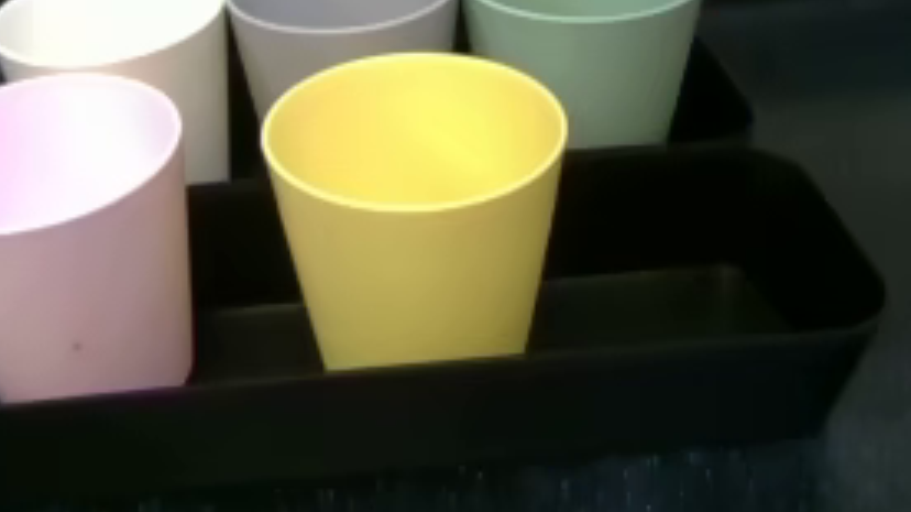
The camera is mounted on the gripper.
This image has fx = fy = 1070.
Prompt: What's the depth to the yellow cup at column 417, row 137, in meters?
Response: 0.331m.

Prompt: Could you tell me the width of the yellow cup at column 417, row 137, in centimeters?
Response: 7.1cm.

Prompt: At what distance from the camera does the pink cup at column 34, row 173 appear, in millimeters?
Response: 325mm.

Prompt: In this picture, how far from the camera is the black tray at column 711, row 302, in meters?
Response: 0.362m.

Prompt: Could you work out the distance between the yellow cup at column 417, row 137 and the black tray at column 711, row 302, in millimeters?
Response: 119mm.

